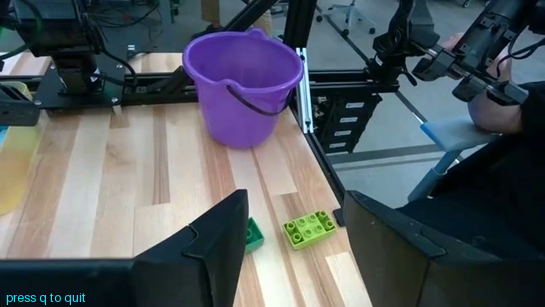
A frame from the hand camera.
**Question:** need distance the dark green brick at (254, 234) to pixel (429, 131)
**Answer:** 0.540 meters.

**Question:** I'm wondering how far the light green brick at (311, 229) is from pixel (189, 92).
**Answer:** 0.334 meters.

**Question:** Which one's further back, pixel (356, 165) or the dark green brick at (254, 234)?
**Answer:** Pixel (356, 165).

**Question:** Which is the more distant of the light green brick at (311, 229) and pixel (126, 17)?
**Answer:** Pixel (126, 17).

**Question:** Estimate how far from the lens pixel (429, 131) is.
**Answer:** 0.664 meters.

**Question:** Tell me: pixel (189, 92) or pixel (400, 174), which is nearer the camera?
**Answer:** Pixel (189, 92).

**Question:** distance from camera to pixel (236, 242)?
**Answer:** 0.083 meters.

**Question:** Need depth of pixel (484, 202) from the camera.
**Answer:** 0.638 meters.

